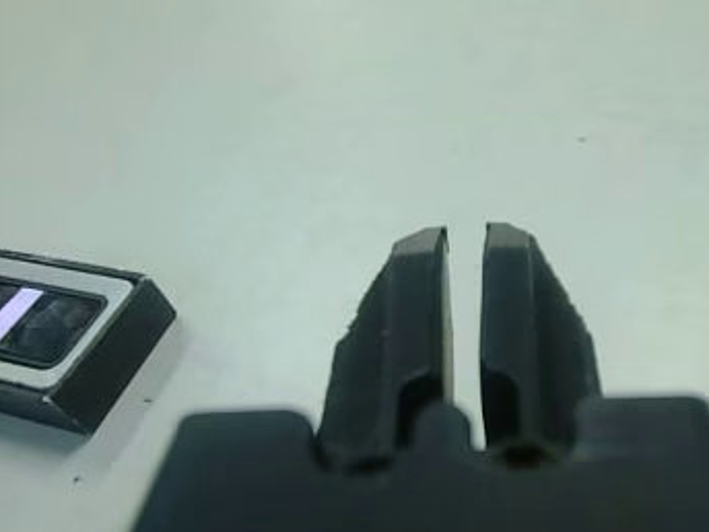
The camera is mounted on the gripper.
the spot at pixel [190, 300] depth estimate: 23.8 cm
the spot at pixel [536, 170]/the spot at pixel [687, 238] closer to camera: The spot at pixel [687, 238]
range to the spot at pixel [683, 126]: 24.0 cm
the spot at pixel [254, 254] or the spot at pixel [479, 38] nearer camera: The spot at pixel [254, 254]
